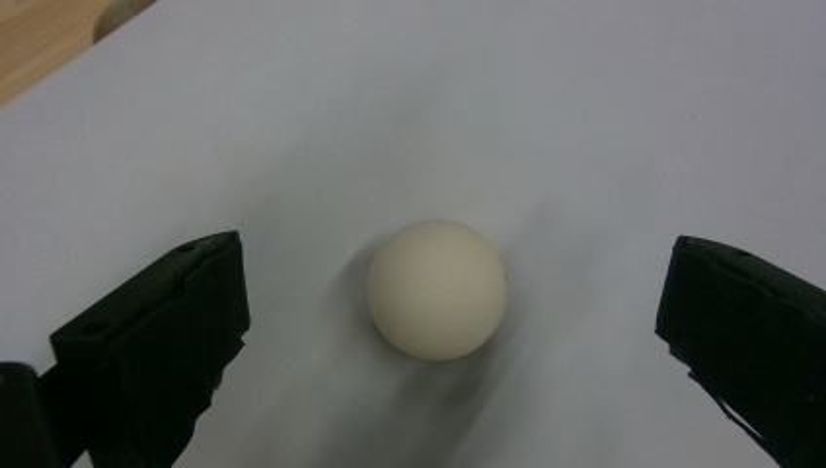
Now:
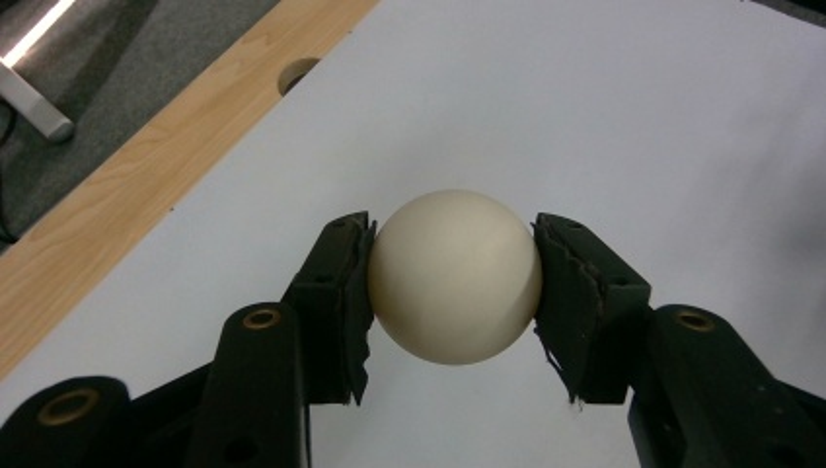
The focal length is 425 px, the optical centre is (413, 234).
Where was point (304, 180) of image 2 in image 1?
[88, 230]
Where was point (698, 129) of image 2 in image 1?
out of view
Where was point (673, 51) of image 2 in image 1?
[786, 46]
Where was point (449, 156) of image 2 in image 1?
[395, 203]
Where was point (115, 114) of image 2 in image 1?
out of view
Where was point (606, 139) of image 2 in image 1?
[686, 193]
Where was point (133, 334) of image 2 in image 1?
out of view
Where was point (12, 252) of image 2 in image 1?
out of view
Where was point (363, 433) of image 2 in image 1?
out of view
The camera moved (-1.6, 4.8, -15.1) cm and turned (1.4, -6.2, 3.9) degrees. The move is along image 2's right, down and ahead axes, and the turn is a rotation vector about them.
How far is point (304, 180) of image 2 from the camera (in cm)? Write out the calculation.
Same point in image 1: (88, 230)
Lens distortion: small
Without the rotation = (88, 230) rotated by (-1.4, 6.2, -3.9) degrees = (156, 259)
Shift in x = 156 - 304 = -148 px
Pixels from centre = 156 - 413 = -257 px
Depth = (focal length · move right - pixels from centre · move ahead) / shift = (425 · (-1.6) - (-257) · (-15.1)) / (-148) = (-680 - 3880.7) / (-148) = -4560.7 / (-148) = 30.8 cm
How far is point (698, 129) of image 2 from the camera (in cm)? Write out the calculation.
Same point in image 1: out of view, so can't triangulate
Estimated depth ≈ 30.2 cm
